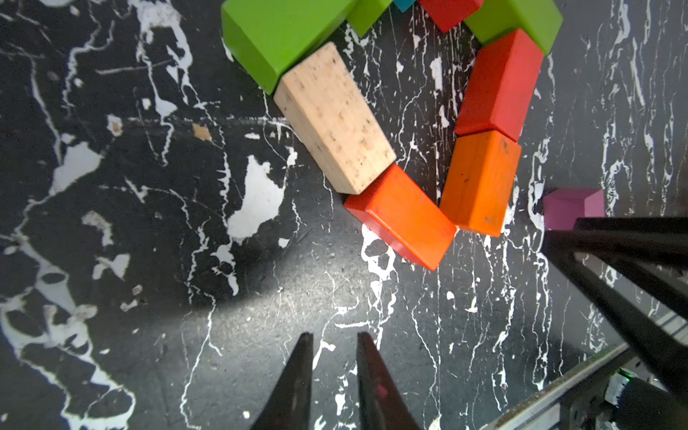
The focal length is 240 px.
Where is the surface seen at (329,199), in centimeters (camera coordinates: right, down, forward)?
(-0.4, -0.6, 14.2)

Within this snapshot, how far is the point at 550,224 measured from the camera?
21.3cm

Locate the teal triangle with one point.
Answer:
(404,3)

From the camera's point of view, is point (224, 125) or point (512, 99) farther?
point (512, 99)

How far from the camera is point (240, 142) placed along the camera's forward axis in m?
0.122

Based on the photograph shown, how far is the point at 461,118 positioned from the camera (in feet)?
0.547

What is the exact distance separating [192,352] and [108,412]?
1.57 inches

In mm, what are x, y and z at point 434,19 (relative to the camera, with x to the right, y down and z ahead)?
(64, -116, 155)

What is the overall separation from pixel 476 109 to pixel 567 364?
0.951ft

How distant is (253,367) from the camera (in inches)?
5.29

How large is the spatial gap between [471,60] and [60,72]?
22.6 cm

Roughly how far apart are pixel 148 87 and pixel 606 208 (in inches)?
16.18

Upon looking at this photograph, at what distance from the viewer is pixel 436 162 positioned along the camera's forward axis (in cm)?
16.9

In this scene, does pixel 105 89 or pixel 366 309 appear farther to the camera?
pixel 366 309

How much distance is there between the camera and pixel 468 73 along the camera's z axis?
173mm

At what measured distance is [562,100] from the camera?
214 mm

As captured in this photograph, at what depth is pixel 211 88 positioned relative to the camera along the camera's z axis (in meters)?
0.115

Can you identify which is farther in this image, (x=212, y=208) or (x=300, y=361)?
(x=212, y=208)
